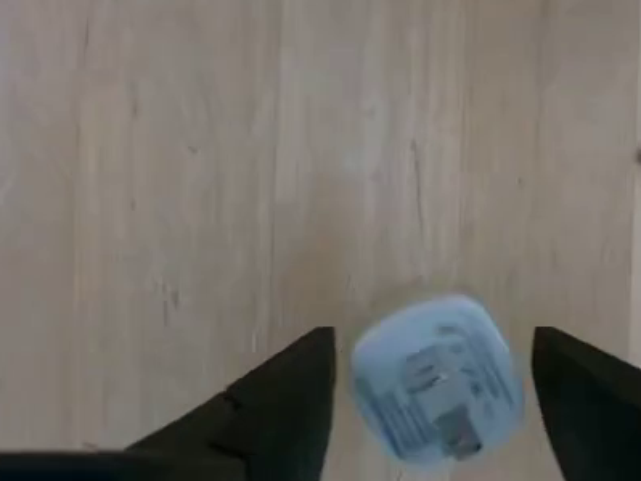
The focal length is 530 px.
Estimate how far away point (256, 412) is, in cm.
6.8
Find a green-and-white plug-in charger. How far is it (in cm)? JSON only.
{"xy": [439, 386], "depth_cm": 10.5}
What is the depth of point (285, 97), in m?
0.124
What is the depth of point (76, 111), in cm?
11.9
